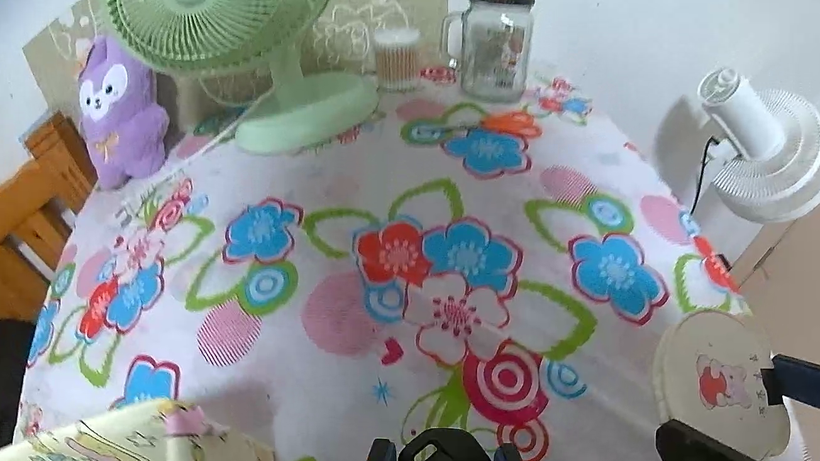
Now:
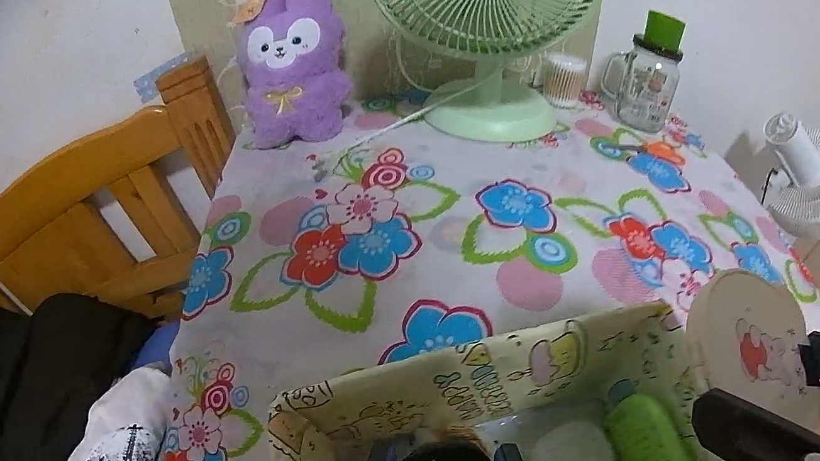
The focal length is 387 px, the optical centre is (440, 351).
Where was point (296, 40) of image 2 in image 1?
[108, 89]
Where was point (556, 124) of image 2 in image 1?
[371, 114]
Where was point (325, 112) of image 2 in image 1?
[142, 151]
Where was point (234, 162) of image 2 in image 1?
[86, 207]
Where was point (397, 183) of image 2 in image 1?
[174, 221]
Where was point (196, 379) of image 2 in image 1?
[26, 420]
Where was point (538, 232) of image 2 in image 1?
[266, 262]
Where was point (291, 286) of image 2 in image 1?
[78, 339]
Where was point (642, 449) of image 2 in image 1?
out of view
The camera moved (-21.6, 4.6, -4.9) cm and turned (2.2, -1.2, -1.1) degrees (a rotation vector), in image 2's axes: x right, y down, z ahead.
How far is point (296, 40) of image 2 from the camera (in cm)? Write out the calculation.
Match in image 1: (108, 89)
Lens distortion: too large to triangulate
Depth by eye ~ 30.9 cm
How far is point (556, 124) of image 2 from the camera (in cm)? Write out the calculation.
Match in image 1: (371, 114)
Lens distortion: too large to triangulate
Depth by eye ~ 42.8 cm
